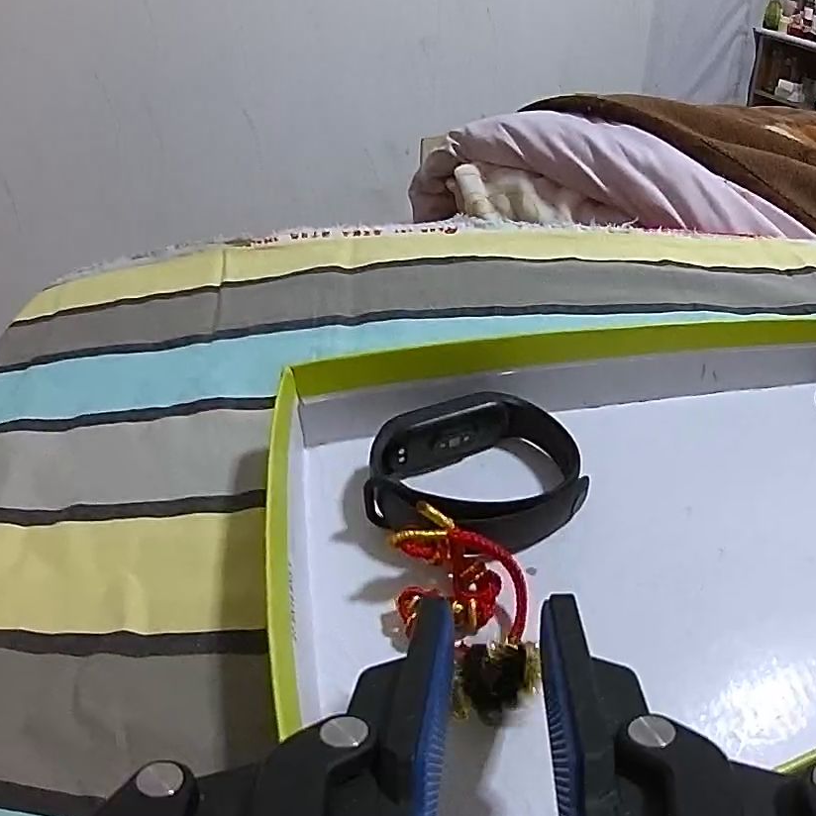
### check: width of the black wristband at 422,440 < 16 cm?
yes

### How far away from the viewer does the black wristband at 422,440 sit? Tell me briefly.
Close to 18.6 cm.

